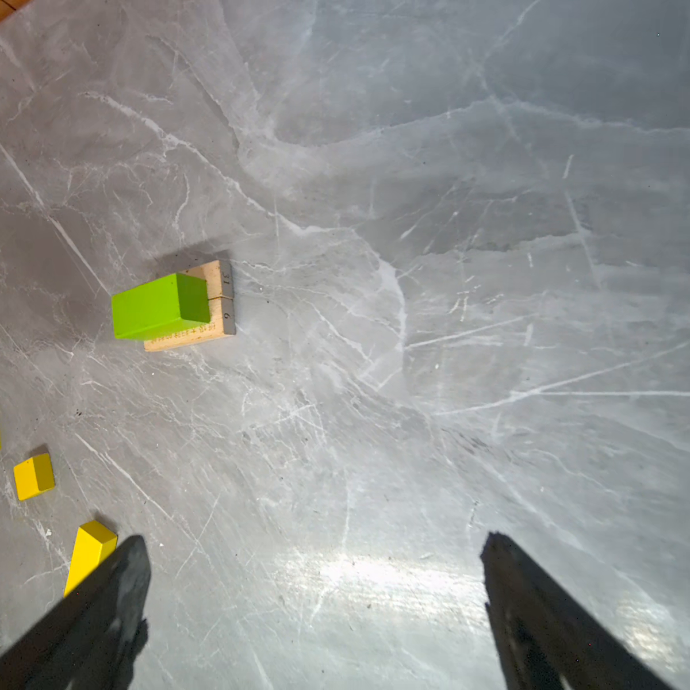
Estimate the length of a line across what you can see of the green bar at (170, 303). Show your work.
Physical size ≈ 6.6 cm
Opposite edges: (113, 321), (206, 293)
Size in the image = √((206 - 113)² + (321 - 293)²) = 97 px
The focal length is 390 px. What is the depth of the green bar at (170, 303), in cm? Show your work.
Depth = focal length · physical size / size in the image = 390 · 6.6 / 97 = 26.5 cm
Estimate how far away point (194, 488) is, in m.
0.286
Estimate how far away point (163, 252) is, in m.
0.312
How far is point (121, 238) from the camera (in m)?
0.333
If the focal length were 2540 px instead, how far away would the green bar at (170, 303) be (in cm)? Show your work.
Depth = focal length · physical size / size in the image = 2540 · 6.6 / 97 = 172.8 cm
